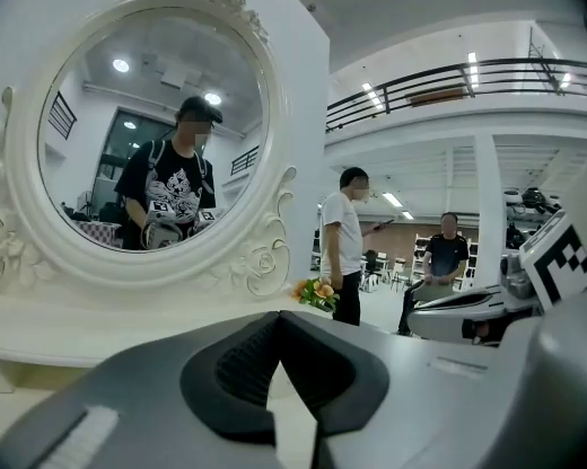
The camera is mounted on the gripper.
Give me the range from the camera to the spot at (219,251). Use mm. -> 284 mm.
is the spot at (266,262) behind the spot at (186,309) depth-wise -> Yep.
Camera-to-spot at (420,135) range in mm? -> 1783 mm.
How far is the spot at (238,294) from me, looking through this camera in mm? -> 332 mm.
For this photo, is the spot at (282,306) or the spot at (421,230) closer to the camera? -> The spot at (282,306).
